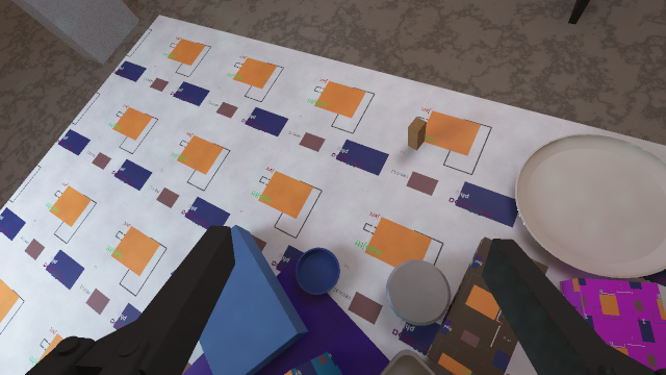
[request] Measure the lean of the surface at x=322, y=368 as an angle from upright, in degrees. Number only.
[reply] 0
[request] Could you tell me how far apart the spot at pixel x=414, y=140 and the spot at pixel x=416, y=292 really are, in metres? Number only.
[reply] 0.234
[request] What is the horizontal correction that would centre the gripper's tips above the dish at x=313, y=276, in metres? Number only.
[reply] 0.115
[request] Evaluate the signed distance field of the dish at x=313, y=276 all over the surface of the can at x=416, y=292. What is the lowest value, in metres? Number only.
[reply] 0.071
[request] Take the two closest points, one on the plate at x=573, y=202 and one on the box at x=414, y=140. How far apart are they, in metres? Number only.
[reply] 0.149
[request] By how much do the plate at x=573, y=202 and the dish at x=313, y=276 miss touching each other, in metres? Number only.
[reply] 0.269
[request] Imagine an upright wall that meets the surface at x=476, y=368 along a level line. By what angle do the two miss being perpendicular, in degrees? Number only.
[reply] 0
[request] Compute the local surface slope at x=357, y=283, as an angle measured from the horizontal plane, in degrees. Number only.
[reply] 0
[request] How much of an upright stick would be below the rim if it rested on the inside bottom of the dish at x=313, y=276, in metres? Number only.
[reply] 0.014
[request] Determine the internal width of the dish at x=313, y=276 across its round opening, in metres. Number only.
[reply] 0.065
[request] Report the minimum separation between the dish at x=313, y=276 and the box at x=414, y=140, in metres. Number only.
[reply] 0.223
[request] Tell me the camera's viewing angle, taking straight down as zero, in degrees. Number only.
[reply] 25
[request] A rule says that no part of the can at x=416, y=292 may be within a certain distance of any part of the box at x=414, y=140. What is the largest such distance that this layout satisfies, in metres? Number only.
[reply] 0.188
